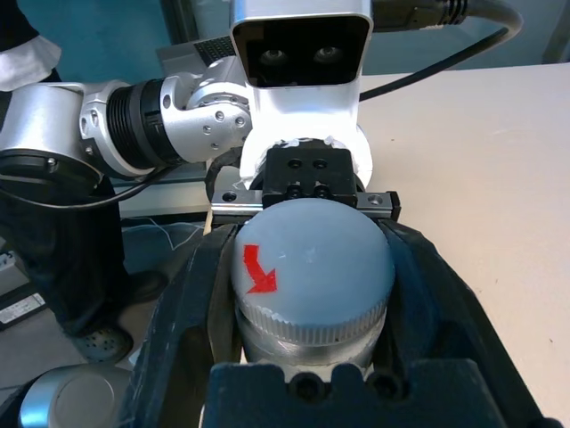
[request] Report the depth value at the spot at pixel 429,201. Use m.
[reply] 0.363 meters
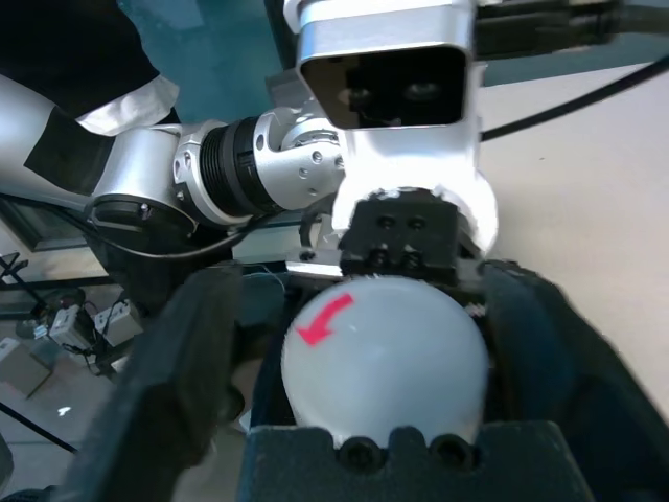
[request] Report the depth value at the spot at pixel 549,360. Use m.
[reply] 0.089 meters
